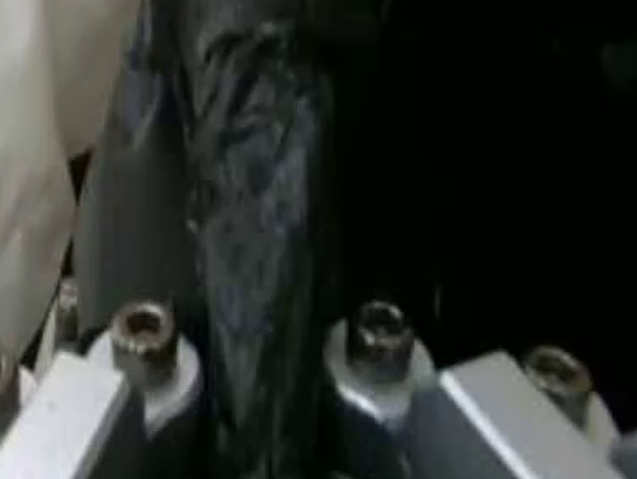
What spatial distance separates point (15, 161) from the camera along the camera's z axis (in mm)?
311

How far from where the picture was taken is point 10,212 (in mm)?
316

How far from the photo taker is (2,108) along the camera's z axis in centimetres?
30.3

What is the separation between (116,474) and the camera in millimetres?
84

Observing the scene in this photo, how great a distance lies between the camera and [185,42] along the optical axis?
11.5 centimetres

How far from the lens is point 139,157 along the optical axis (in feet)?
0.39

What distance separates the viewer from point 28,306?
13.26 inches

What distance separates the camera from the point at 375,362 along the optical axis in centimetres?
10.1

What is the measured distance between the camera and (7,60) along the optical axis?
0.994ft
